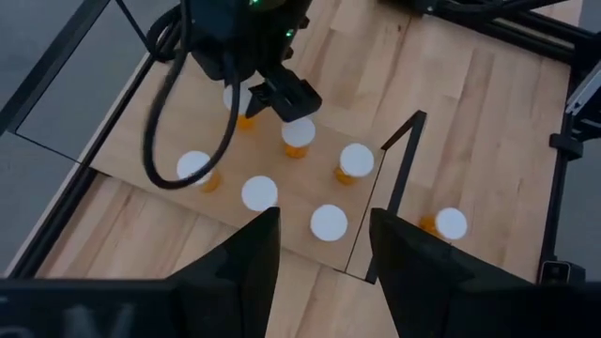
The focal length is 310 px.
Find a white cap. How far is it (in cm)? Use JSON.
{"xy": [329, 219], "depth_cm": 38.1}
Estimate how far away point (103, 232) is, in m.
0.461
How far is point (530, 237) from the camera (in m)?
0.509
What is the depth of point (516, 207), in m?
0.522
